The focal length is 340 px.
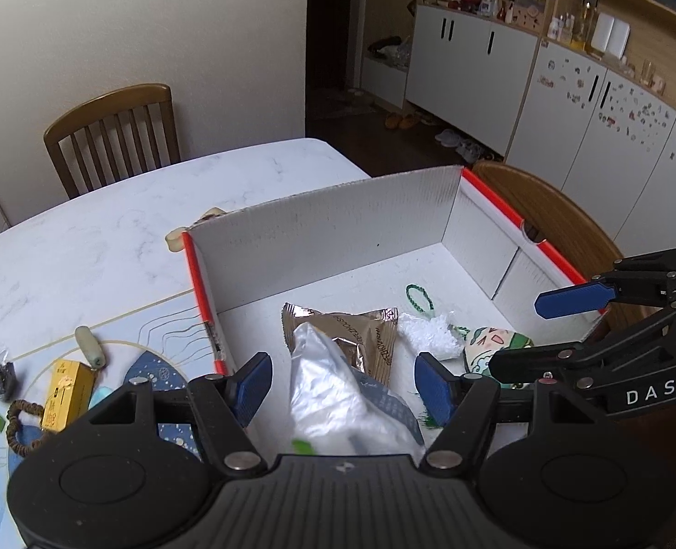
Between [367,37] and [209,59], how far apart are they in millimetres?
2116

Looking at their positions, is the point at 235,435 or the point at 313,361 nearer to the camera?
the point at 235,435

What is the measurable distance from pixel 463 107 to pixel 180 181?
200.7 cm

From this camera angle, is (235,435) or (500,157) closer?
(235,435)

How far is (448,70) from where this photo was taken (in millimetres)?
1875

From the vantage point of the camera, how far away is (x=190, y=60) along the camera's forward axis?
0.905 m

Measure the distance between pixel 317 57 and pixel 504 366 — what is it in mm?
3037

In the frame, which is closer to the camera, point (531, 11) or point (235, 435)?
point (235, 435)

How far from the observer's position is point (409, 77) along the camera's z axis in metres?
2.215

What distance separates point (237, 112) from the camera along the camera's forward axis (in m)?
1.138

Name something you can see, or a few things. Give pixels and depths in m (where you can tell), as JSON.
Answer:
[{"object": "brown foil packet", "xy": [347, 324], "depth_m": 0.279}, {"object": "table", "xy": [94, 255], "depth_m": 0.369}, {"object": "box", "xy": [329, 228], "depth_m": 0.314}, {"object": "plastic bag", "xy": [347, 384]}]

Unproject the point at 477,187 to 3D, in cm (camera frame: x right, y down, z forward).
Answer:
(13.8, -8.8, 31.7)

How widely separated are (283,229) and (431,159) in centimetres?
204.8

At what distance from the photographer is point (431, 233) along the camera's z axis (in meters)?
0.386

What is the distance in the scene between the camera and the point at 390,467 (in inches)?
2.20

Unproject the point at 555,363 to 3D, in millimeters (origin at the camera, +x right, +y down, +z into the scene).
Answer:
(97, 40, 128)

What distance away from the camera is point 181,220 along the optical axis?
1.375 feet

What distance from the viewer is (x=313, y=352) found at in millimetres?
141
